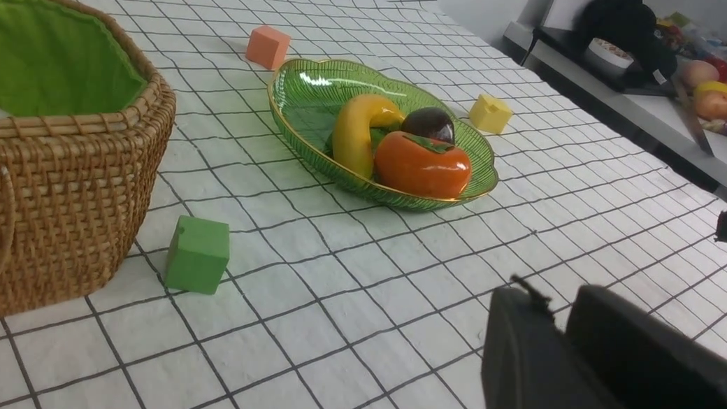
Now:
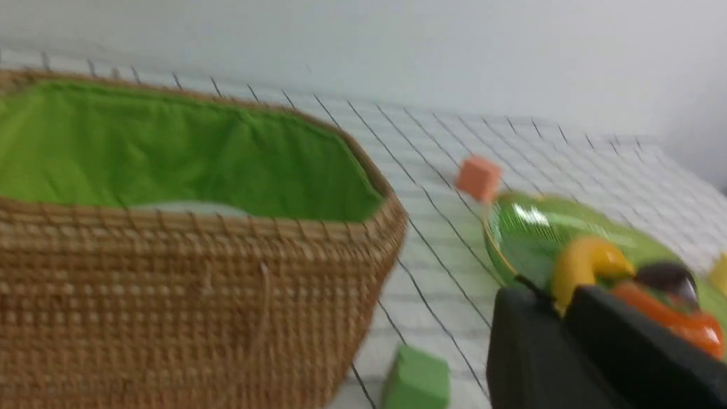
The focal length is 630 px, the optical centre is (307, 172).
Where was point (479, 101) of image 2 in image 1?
out of view
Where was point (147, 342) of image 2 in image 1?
out of view
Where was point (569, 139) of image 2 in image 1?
[357, 2]
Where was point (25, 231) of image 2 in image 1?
out of view
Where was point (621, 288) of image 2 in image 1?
[390, 136]
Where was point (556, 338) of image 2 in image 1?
on the gripper
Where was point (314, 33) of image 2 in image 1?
out of view
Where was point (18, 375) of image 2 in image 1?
out of view
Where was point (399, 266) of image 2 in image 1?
[186, 144]
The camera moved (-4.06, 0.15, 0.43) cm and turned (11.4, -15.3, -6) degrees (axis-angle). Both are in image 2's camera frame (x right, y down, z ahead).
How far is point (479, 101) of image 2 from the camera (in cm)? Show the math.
In image 1: out of view, so can't triangulate
Estimated depth ≈ 101.6 cm
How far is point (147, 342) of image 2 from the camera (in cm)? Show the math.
In image 1: out of view, so can't triangulate
Estimated depth ≈ 31.9 cm
